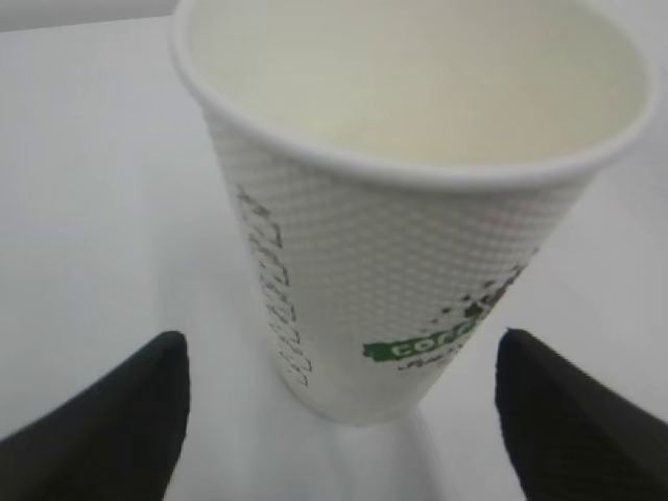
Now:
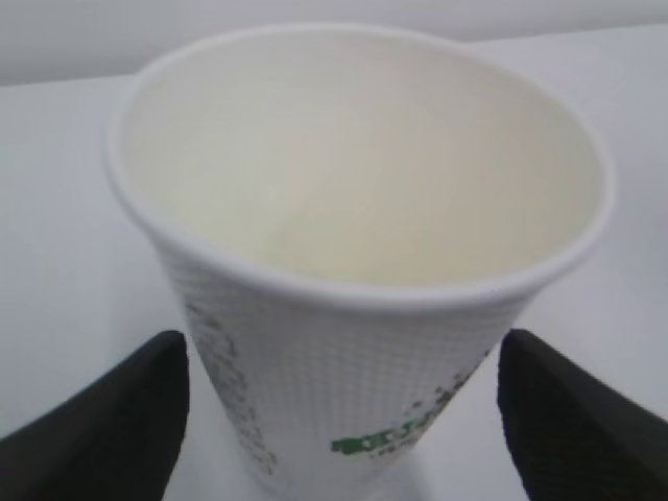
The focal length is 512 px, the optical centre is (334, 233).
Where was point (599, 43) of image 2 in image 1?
out of view
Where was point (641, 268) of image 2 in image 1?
[649, 204]
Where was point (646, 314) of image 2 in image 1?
[652, 245]
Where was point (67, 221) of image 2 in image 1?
[102, 167]
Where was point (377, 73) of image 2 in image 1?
out of view
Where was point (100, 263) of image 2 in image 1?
[136, 203]
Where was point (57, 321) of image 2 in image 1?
[101, 254]
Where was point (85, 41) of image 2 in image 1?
out of view
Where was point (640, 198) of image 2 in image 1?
[650, 141]
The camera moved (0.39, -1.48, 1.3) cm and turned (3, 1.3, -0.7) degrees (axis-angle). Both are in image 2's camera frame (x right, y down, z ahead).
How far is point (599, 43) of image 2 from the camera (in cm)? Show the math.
Same point in image 1: out of view, so can't triangulate
Depth by eye ≈ 41.9 cm
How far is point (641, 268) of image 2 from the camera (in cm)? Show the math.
Same point in image 1: (649, 204)
Lens distortion: small
With the camera's turn undone = (649, 204) rotated by (-3, -1.3, 0.7) degrees = (633, 235)
Disparity in y = 235 - 268 = -33 px
Pixels from centre = 235 - 233 = 2 px
Depth = (focal length * move down - pixels from centre * move ahead) / disparity = (512 * (-1.48) - 2 * 1.3) / (-33) = (-757.76 - 2.6) / (-33) = -760.36 / (-33) = 23.0 cm
